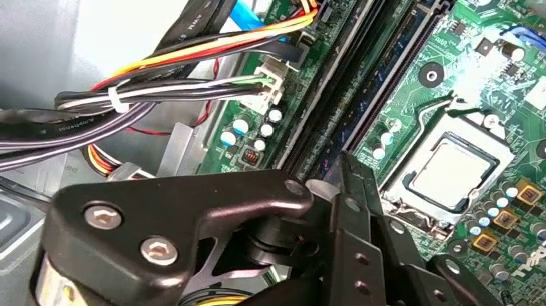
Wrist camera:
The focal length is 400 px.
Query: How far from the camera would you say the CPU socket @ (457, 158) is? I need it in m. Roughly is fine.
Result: ~0.20 meters
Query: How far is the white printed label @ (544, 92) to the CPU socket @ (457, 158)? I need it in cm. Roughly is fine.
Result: ~5 centimeters
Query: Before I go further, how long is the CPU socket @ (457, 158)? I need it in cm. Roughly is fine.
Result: ~7 centimeters
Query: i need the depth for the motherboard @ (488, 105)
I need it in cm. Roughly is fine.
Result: ~19 centimeters
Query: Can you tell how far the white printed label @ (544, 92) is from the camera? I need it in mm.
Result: ~189 millimeters
